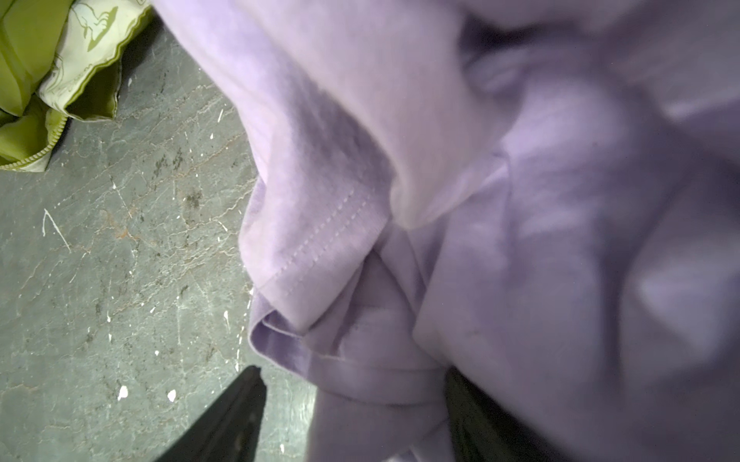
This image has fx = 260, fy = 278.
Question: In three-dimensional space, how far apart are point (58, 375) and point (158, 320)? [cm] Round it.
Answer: 14 centimetres

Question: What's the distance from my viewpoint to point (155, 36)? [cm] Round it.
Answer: 19 centimetres

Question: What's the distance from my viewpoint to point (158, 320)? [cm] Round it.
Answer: 17 centimetres

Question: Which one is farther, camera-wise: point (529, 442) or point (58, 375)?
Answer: point (58, 375)

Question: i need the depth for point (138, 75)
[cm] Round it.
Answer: 19 centimetres

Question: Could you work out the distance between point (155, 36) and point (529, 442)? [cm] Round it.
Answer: 29 centimetres

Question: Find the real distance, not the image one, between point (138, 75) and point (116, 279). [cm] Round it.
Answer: 14 centimetres

